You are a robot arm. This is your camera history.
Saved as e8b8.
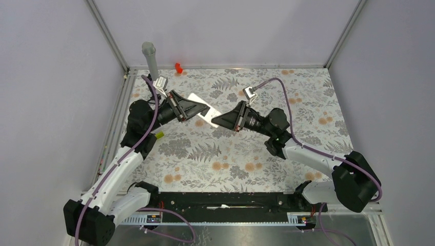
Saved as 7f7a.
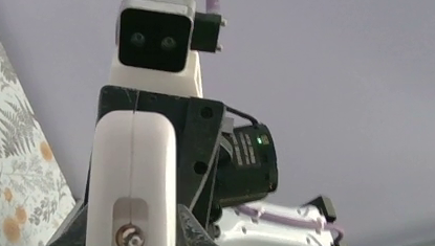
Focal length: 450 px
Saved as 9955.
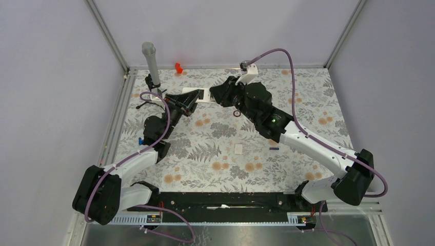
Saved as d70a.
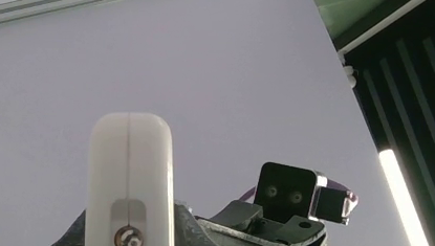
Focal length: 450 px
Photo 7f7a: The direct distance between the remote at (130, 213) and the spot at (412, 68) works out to 81.3 centimeters.
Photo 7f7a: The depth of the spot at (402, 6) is 79.2 centimeters.
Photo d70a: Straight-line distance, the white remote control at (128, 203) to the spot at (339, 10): 224.5 centimeters.
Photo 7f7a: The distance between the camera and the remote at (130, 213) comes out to 8.5 centimeters.
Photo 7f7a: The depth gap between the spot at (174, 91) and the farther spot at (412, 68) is 53.8 centimeters.
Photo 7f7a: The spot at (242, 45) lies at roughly 81.1 centimeters from the camera.
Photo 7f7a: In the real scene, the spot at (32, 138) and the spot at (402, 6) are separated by 66.2 centimeters, point to point.
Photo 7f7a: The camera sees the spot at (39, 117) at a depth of 84.5 centimeters.
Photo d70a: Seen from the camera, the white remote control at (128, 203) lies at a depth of 8.0 centimeters.
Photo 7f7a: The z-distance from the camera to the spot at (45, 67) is 82.3 centimeters.
